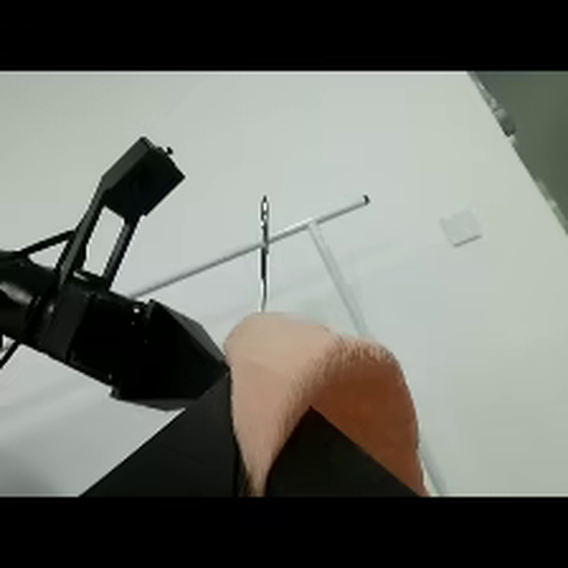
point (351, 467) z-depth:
15.1 centimetres
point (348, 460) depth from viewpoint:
15.6 centimetres
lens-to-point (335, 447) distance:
16.4 centimetres
